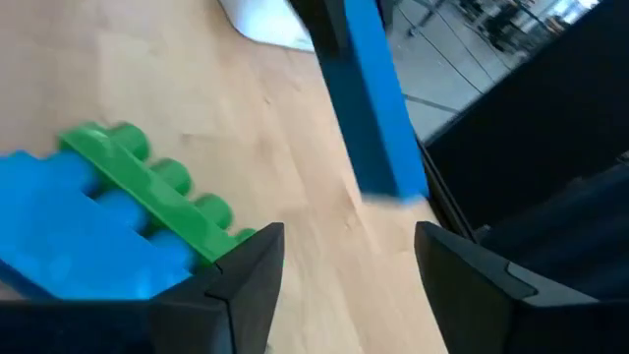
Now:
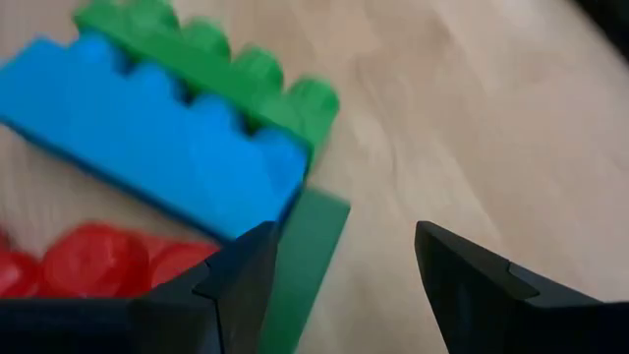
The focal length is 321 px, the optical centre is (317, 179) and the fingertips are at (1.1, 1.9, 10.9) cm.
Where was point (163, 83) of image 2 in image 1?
[129, 214]
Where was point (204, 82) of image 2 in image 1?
[165, 220]
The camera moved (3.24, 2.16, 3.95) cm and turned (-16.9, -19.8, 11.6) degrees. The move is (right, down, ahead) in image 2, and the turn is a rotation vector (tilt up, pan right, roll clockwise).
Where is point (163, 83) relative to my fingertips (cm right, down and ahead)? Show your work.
Same point in image 1: (129, 214)
Lens distortion: small
With the camera's turn undone = (129, 214) rotated by (16.9, 19.8, -11.6) degrees = (258, 142)
Disparity in x = 258 - 163 = 95 px
Pixels from centre = 258 - 317 = -59 px
Depth = (focal length * move right - pixels from centre * move ahead) / disparity = (321 * 3.24 - (-59) * 3.95) / 95 = (1040.04 - (-233.05)) / 95 = 1273.09 / 95 = 13.4 cm
Right of the camera = (x - centre x) * depth / focal length = (163 - 317) * 13.4 / 321 = -6.4 cm
Down from the camera = (y - centre y) * depth / focal length = (83 - 179) * 13.4 / 321 = -4.0 cm
From the fingertips = (right, down, depth) - fingertips = (-6.4, -4.0, 13.4) - (1.1, 1.9, 10.9) = (-7.5, -5.9, 2.5) cm
Between the fingers? no
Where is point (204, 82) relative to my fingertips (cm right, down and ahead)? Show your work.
Same point in image 1: (165, 220)
Lens distortion: small
With the camera's turn undone = (165, 220) rotated by (16.9, 19.8, -11.6) degrees = (287, 141)
Disparity in x = 287 - 204 = 83 px
Pixels from centre = 287 - 317 = -30 px
Depth = (focal length * move right - pixels from centre * move ahead) / disparity = (321 * 3.24 - (-30) * 3.95) / 83 = (1040.04 - (-118.5)) / 83 = 1158.54 / 83 = 14.0 cm
Right of the camera = (x - centre x) * depth / focal length = (204 - 317) * 14.0 / 321 = -4.9 cm
Down from the camera = (y - centre y) * depth / focal length = (82 - 179) * 14.0 / 321 = -4.2 cm
From the fingertips = (right, down, depth) - fingertips = (-4.9, -4.2, 14.0) - (1.1, 1.9, 10.9) = (-6.0, -6.1, 3.1) cm
Between the fingers? no
